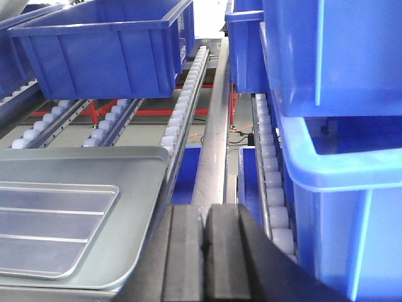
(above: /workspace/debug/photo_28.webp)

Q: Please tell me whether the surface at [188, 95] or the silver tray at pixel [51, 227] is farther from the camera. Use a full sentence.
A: Of the surface at [188, 95] and the silver tray at pixel [51, 227], the one sitting further away is the surface at [188, 95].
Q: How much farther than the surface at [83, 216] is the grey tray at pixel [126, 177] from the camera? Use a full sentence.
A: The depth of the grey tray at pixel [126, 177] minus the depth of the surface at [83, 216] comes out to 72 mm.
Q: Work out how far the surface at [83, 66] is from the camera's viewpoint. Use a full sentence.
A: From the lens, the surface at [83, 66] is about 685 mm away.
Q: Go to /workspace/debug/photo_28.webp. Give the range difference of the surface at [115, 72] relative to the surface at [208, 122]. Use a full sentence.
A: From the camera, the surface at [115, 72] is more distant than the surface at [208, 122] by 102 mm.
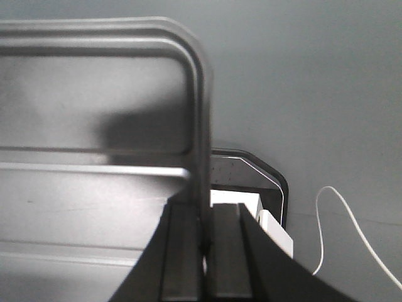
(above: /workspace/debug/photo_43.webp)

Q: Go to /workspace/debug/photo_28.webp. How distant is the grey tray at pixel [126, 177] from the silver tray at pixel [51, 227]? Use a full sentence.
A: Going straight from the silver tray at pixel [51, 227] to the grey tray at pixel [126, 177] covers 119 mm.
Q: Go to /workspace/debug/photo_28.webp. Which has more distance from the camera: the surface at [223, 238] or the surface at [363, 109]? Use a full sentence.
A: From the camera's viewpoint, the farther of the surface at [363, 109] and the surface at [223, 238] is the surface at [363, 109].
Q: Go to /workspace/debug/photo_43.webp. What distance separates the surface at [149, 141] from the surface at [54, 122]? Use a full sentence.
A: The vector from the surface at [149, 141] to the surface at [54, 122] has a length of 42 mm.
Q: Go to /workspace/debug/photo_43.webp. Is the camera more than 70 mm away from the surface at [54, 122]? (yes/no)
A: yes
